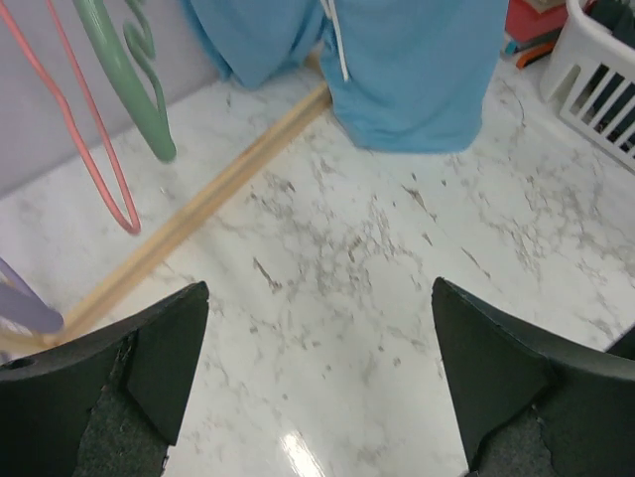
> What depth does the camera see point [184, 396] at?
Approx. 12.3 centimeters
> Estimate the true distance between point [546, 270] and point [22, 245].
Approx. 76.7 centimeters
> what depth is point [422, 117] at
Approx. 57.1 centimeters
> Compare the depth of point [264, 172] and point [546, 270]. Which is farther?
Point [264, 172]
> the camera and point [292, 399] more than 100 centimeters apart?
Nope
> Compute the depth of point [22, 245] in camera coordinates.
Approx. 58.8 centimeters
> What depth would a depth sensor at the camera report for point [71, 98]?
Approx. 58.2 centimeters
